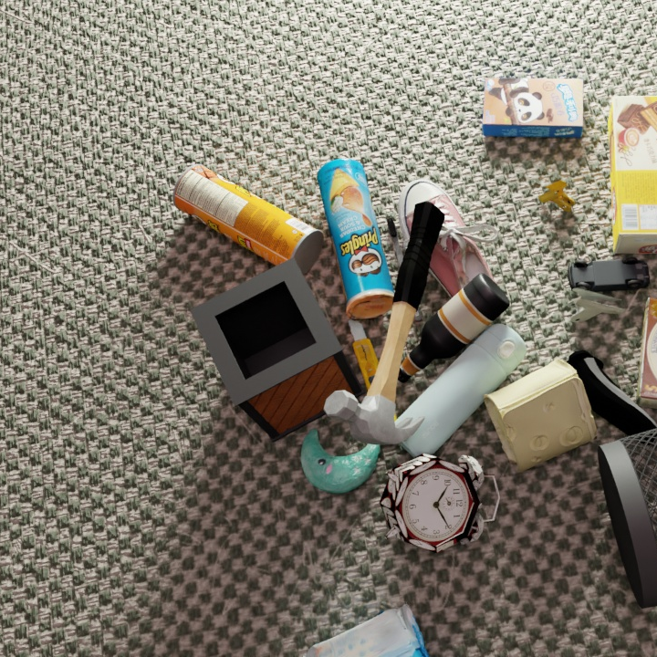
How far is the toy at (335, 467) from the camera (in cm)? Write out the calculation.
Edges: (301, 448), (376, 468)
True size ≈ 10.1 cm
Size in the image = √((376 − 301)² + (468 − 448)²) = 78 px
Focal length ≈ 840 px
Distance = focal length × true size ÷ size in the image = 840 × 10.1 ÷ 78 = 108.8 cm
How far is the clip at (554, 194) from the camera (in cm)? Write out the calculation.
Edges: (539, 196), (572, 207)
True size ≈ 5.1 cm
Size in the image = √((572 − 539)² + (207 − 196)²) = 35 px
Distance = focal length × true size ÷ size in the image = 840 × 5.1 ÷ 35 = 122.4 cm
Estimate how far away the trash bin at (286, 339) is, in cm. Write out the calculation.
Edges: (241, 283), (311, 422)
True size ≈ 19.9 cm
Size in the image = √((311 − 241)² + (422 − 283)²) = 156 px
Distance = focal length × true size ÷ size in the image = 840 × 19.9 ÷ 156 = 107.2 cm
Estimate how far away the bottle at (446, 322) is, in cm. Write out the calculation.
Edges: (398, 378), (499, 286)
True size ≈ 18.1 cm
Size in the image = √((499 − 398)² + (378 − 286)²) = 137 px
Distance = focal length × true size ÷ size in the image = 840 × 18.1 ÷ 137 = 111.0 cm
